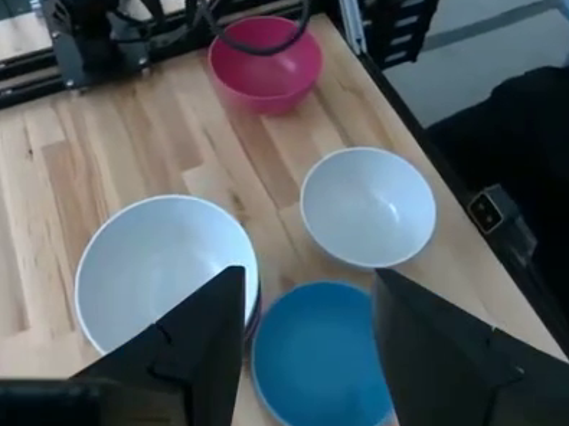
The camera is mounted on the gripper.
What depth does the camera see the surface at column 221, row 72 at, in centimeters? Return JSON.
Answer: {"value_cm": 65.7}
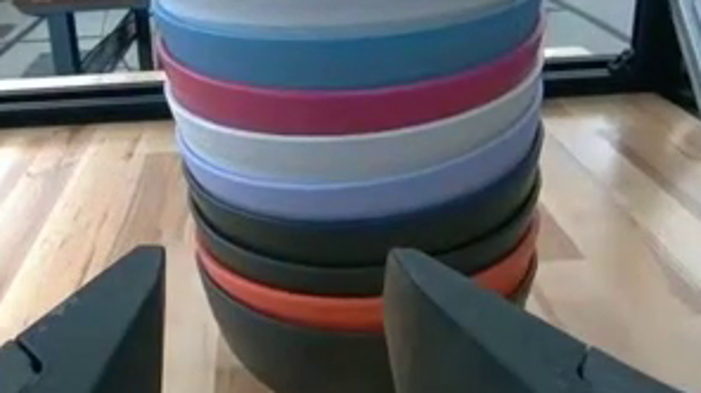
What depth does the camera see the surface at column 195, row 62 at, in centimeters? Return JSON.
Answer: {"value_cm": 25.9}
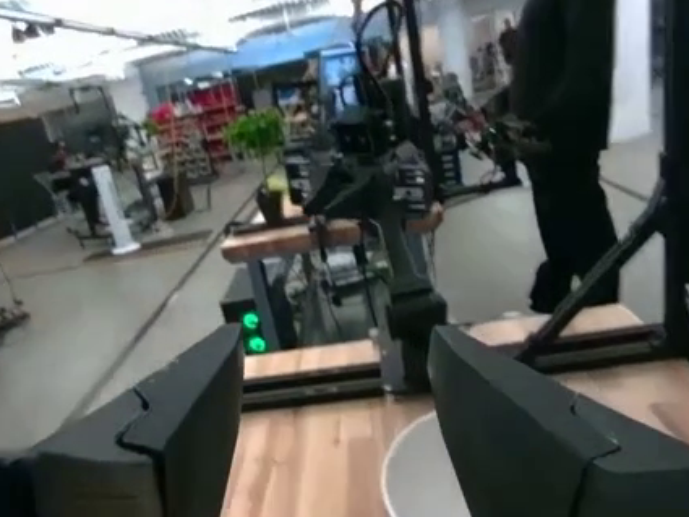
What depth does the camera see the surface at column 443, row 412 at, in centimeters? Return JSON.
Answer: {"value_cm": 9.9}
